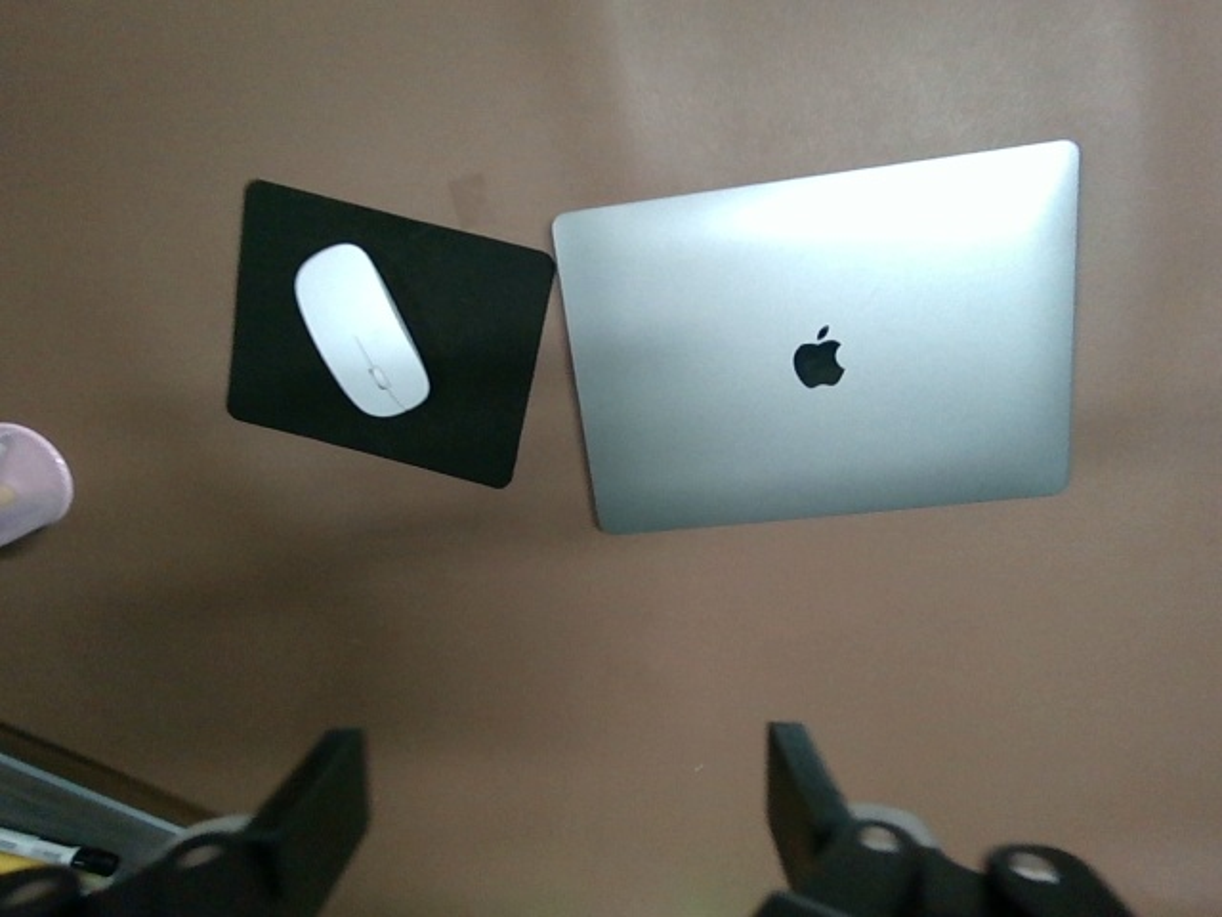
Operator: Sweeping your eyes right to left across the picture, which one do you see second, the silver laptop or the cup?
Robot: the cup
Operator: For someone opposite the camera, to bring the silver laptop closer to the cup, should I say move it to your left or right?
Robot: right
